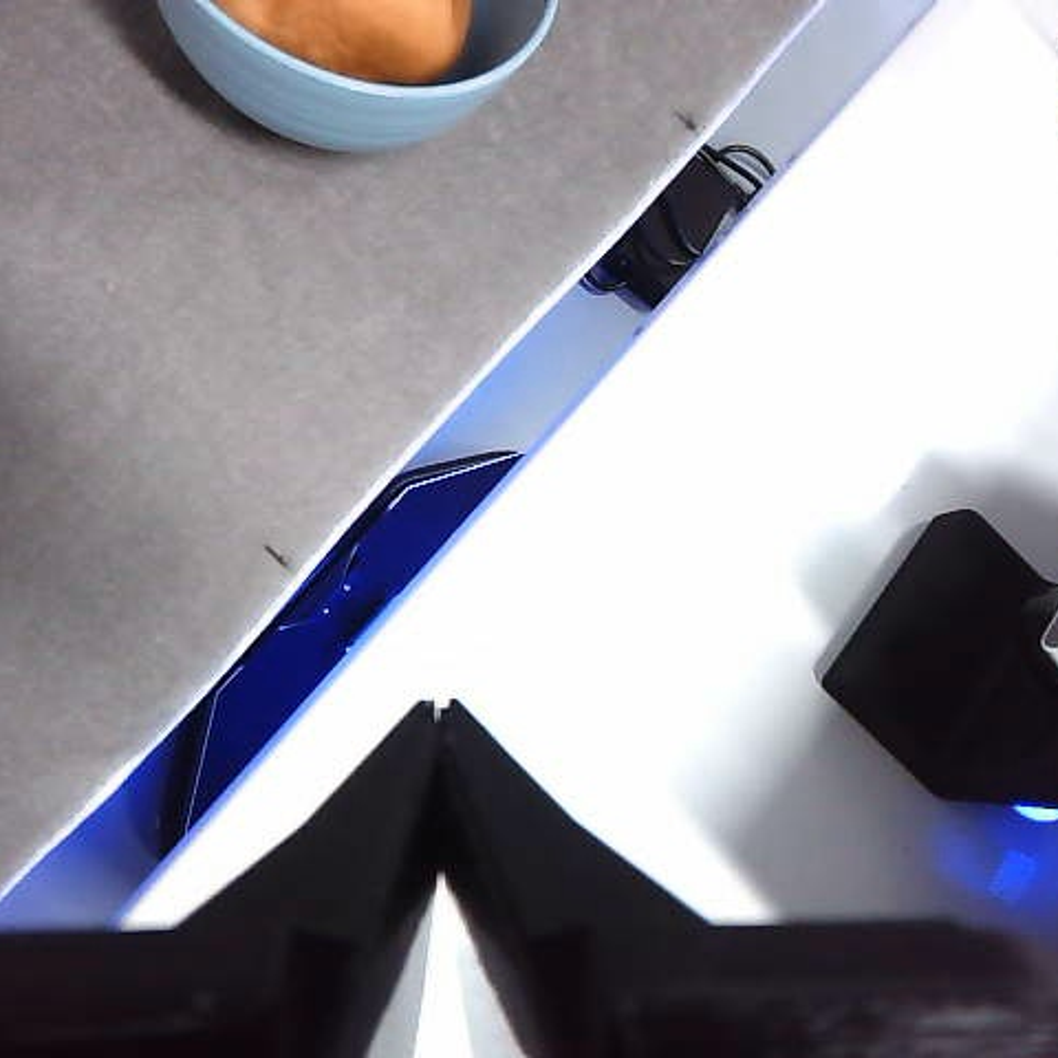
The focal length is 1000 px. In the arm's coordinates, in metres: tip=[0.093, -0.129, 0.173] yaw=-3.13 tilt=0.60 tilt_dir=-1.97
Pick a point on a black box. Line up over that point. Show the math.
Black box: pixel (970, 662)
Going straight down, the gripper lands at: (284, 744)
Gap right in the image ≈ 0.224 m
Gap up in the image ≈ 0.024 m
Image right, in the arm's axes = (cos(yaw), sin(yaw)) = (cos(-3.13), sin(-3.13)) = (-1.000, -0.012)
Image up, in the arm's axes = (-sin(yaw), cos(yaw)) = (0.012, -1.000)
Move = gap right × image right + gap up × image up = 0.224 × (-1.000, -0.012) + 0.024 × (0.012, -1.000) = (-0.224, -0.027) m
Goal = tip + move = (0.093, -0.129) + (-0.224, -0.027) = (-0.131, -0.156) m
Length of the move = √((-0.224)² + (-0.027)²) = 0.226 m
Already lined up (within 0.02 m)? 0.226 ≥ 0.02, so no
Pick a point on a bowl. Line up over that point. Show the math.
Bowl: pixel (358, 106)
Going straight down, the gripper lands at: (284, 744)
Gap right in the image ≈ 0.010 m
Gap up in the image ≈ 0.168 m
Image right, in the arm's axes = (cos(yaw), sin(yaw)) = (cos(-3.13), sin(-3.13)) = (-1.000, -0.012)
Image up, in the arm's axes = (-sin(yaw), cos(yaw)) = (0.012, -1.000)
Move = gap right × image right + gap up × image up = 0.010 × (-1.000, -0.012) + 0.168 × (0.012, -1.000) = (-0.008, -0.168) m
Goal = tip + move = (0.093, -0.129) + (-0.008, -0.168) = (0.085, -0.297) m
Length of the move = √((-0.008)² + (-0.168)²) = 0.168 m
Already lined up (within 0.02 m)? 0.168 ≥ 0.02, so no
